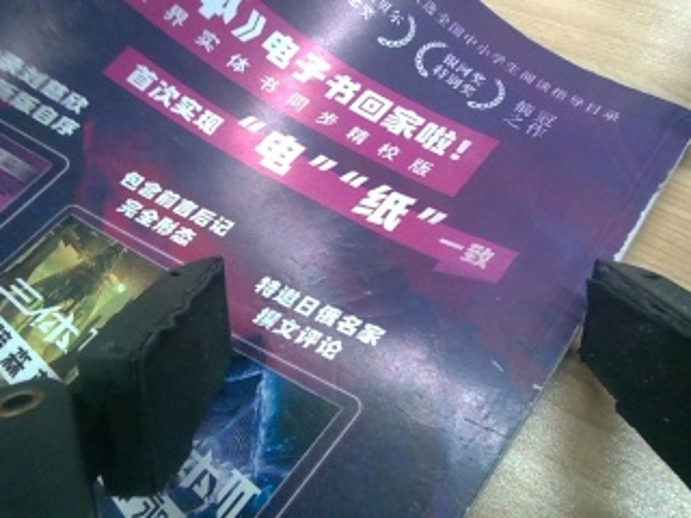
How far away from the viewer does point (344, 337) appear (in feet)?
0.340

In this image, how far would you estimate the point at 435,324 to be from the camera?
0.104 meters

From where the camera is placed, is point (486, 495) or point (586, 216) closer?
point (486, 495)

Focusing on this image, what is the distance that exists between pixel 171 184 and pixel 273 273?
3.8 cm

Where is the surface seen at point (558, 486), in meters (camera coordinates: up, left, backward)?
(-0.045, -0.042, -0.090)

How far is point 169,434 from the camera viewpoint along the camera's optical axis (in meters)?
0.064

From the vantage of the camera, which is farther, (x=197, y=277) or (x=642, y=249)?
(x=642, y=249)

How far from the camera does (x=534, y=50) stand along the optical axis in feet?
0.485

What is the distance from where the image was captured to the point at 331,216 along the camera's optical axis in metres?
0.120

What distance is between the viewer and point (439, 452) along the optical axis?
9.2cm

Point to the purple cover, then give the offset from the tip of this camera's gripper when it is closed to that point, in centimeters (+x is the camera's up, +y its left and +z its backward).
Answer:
(342, 216), offset (1.7, 1.5, -0.8)

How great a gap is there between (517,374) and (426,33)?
111 mm

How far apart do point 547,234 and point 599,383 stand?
0.119 ft

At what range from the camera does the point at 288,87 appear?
140 mm

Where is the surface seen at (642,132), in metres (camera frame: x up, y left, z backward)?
(0.035, -0.083, -0.127)

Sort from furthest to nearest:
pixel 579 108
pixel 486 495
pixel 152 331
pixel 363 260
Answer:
pixel 579 108 > pixel 363 260 > pixel 486 495 > pixel 152 331

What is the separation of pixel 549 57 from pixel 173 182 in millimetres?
120

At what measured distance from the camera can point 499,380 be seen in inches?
3.86
